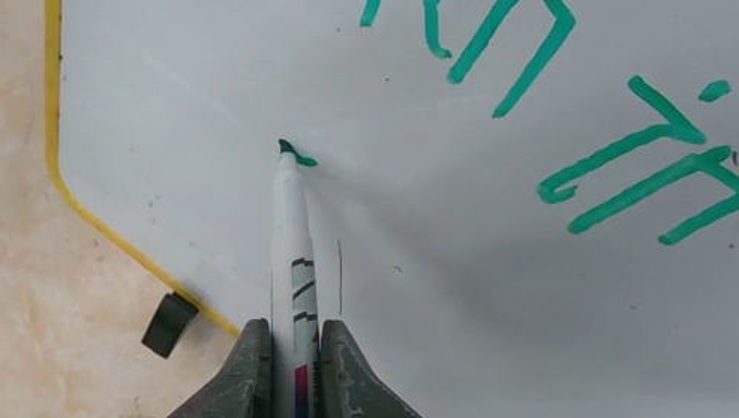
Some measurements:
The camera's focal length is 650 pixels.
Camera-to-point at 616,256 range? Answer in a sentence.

The camera is separated from the point at 616,256 by 14.7 cm.

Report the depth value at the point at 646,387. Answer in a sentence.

The scene depth at the point at 646,387 is 16.6 cm.

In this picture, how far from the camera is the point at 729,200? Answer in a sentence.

In camera coordinates, the point at 729,200 has a depth of 12.8 cm.

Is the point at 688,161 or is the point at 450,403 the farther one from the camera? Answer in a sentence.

Of the pair the point at 688,161 and the point at 450,403, the one farther out is the point at 450,403.

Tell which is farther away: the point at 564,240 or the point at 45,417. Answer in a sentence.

Seen from the camera, of the point at 564,240 and the point at 45,417 the further one is the point at 45,417.

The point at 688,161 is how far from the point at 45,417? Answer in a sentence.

The actual distance between the point at 45,417 and the point at 688,161 is close to 27.3 cm.

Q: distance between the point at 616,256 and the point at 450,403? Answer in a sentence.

Measured point to point, the point at 616,256 and the point at 450,403 are 8.6 cm apart.

